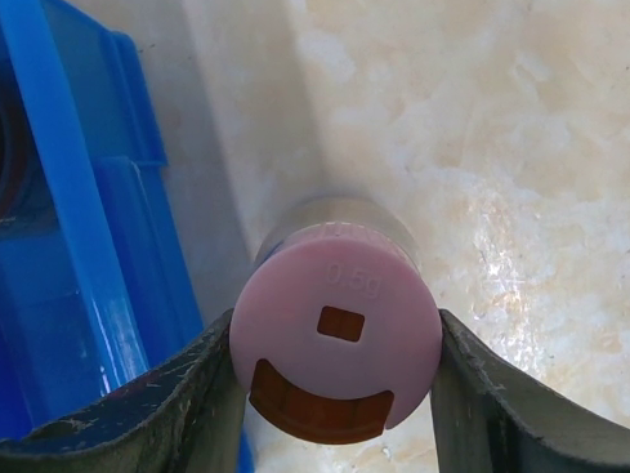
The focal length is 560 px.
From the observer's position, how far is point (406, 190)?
22.3 centimetres

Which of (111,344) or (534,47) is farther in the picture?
(534,47)

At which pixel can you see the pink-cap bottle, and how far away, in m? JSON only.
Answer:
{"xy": [330, 272], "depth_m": 0.116}

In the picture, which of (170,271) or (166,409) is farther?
(170,271)

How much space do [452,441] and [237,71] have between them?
169 mm

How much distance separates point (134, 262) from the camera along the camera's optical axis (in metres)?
0.158

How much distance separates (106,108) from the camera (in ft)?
0.622

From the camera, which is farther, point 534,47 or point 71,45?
point 534,47

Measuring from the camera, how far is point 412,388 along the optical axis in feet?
0.383

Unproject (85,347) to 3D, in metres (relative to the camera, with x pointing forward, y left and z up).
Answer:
(0.238, 0.095, -0.046)

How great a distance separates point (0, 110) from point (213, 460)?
11.9 cm

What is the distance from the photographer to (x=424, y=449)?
0.231 metres

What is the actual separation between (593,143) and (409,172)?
74 mm

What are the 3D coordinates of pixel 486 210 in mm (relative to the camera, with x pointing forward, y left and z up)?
(221, -69, 10)

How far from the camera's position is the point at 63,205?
0.148 metres

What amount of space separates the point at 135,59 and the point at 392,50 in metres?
0.100

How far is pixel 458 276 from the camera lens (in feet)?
0.735

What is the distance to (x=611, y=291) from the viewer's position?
219 mm
